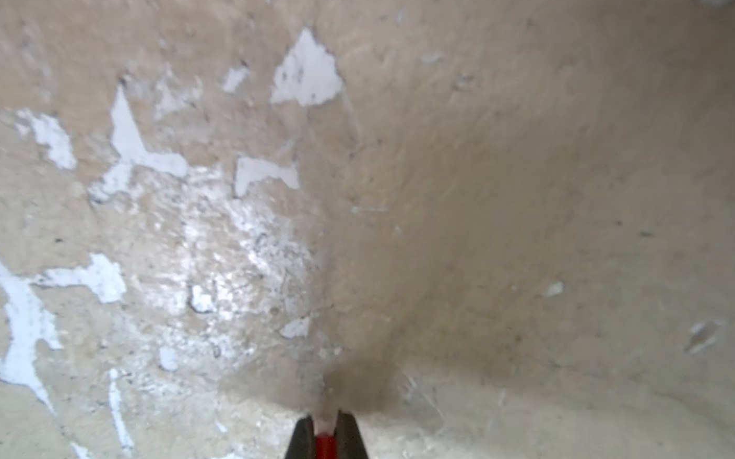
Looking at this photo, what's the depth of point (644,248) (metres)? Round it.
about 0.09 metres

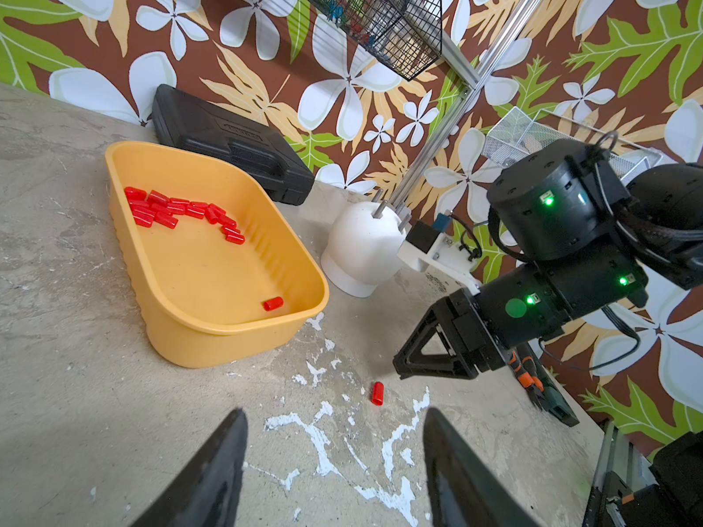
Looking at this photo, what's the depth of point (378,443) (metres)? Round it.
about 0.29 metres

